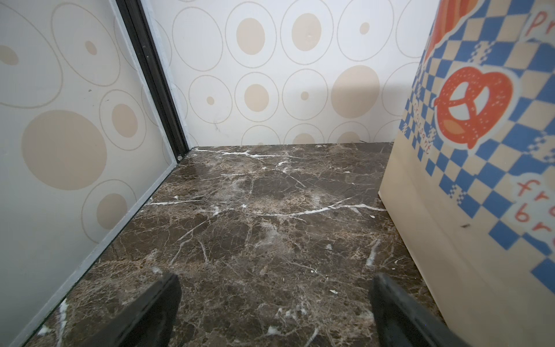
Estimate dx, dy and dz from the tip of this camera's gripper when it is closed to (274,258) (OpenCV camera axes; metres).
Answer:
(-0.001, 0.046, 0.135)

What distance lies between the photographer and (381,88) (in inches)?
16.83

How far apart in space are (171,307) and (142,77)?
46.7cm

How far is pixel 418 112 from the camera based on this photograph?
19.3 centimetres

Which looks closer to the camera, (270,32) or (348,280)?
(348,280)

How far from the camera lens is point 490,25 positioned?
120 mm

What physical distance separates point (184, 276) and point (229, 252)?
54mm

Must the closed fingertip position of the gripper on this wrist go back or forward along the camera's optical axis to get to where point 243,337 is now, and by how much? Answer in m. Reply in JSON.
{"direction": "forward", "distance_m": 0.077}

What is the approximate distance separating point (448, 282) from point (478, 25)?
182mm

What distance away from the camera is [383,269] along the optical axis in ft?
0.697

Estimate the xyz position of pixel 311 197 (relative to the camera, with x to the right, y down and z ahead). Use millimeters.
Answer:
(59, 37, 312)

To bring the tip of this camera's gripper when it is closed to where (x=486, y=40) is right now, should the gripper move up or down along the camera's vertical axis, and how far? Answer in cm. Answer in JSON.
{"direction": "up", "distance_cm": 12.9}

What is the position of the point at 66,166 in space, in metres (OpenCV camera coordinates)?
(-0.291, -0.007, 0.270)

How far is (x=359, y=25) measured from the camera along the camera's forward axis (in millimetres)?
373

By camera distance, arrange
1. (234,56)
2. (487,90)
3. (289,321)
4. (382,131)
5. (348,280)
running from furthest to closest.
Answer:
1. (382,131)
2. (234,56)
3. (348,280)
4. (289,321)
5. (487,90)

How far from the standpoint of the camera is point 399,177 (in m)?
0.236

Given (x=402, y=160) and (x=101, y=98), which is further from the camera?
(x=101, y=98)

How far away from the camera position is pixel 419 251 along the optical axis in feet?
0.664

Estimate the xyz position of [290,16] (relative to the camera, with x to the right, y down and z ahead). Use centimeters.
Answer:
(3.0, -28.0, 37.2)

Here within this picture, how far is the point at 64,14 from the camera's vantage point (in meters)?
0.272

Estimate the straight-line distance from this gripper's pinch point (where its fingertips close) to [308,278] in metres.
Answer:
0.133

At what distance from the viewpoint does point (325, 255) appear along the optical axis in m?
0.230

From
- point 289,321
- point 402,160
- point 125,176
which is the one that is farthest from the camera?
point 125,176

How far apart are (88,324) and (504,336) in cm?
33.4

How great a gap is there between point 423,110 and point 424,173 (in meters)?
0.057

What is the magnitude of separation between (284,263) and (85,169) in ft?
1.062

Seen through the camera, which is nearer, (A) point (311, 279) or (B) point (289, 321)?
(B) point (289, 321)
